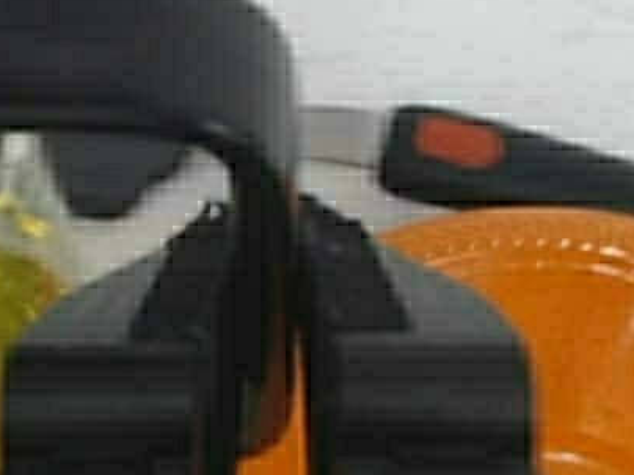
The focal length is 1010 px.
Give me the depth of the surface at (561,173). Roughly 0.222 m.
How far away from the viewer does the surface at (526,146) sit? About 0.225 m from the camera.
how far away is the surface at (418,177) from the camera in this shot 0.223 m or so.
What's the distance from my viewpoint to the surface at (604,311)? Roughly 0.218 m from the viewpoint.
